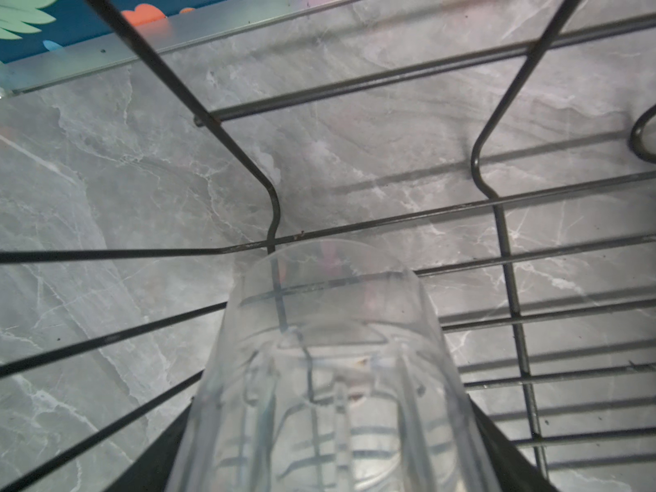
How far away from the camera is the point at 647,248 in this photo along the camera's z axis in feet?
0.444

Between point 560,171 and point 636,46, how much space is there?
2.77 inches

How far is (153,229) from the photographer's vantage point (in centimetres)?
16.9

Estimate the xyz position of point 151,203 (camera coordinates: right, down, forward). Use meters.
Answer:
(-0.107, -0.024, 0.170)

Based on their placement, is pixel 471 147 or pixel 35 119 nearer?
pixel 471 147

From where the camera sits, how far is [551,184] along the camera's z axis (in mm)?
142

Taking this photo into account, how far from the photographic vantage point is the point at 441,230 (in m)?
0.147

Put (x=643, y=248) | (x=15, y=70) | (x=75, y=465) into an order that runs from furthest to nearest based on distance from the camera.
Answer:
(x=15, y=70) > (x=75, y=465) > (x=643, y=248)

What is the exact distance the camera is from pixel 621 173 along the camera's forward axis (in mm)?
138

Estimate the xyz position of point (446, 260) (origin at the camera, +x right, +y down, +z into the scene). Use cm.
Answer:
(6.4, 0.8, 14.7)

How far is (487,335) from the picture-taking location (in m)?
0.143

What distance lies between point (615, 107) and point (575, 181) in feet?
0.133

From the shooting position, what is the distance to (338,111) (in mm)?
158

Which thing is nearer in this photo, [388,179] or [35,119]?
[388,179]

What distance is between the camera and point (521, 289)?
14.2cm

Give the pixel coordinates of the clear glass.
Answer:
[331,374]

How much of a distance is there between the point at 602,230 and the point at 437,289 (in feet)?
0.290

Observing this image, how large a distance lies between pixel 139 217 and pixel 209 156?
0.183ft
